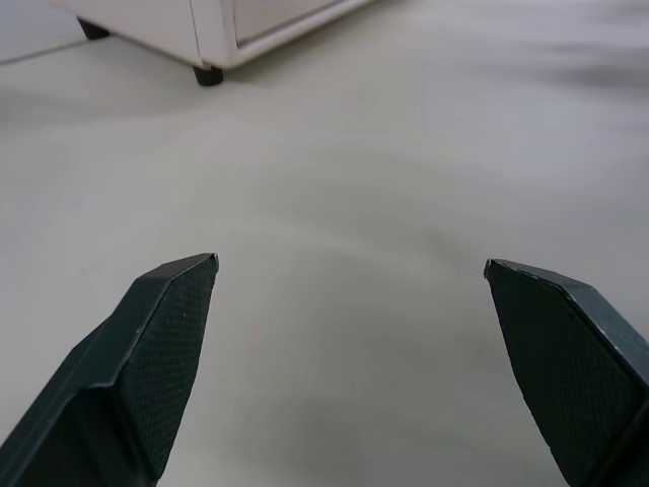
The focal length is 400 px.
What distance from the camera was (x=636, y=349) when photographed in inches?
2.40

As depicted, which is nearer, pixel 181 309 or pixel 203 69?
pixel 181 309

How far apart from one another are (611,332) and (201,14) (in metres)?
0.27

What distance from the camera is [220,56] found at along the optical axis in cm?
25.3

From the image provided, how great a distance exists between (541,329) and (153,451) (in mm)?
73

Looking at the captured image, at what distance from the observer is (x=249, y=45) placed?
26.1 cm

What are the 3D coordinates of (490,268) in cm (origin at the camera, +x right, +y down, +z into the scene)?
(4.2, 0.6, 10.0)

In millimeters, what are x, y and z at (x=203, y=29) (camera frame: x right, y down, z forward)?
(-76, -135, 249)

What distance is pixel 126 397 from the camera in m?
0.06

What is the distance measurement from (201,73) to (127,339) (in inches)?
10.53

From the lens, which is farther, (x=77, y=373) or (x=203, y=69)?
(x=203, y=69)

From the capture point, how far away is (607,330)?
0.209ft

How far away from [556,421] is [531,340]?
16mm

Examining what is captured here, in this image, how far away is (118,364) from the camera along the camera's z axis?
0.06 m

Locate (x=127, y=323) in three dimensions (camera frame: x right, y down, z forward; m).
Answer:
(-0.032, 0.013, 0.064)

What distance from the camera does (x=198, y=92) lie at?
0.29m

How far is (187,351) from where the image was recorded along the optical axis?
78 mm

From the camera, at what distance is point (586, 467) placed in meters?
0.06
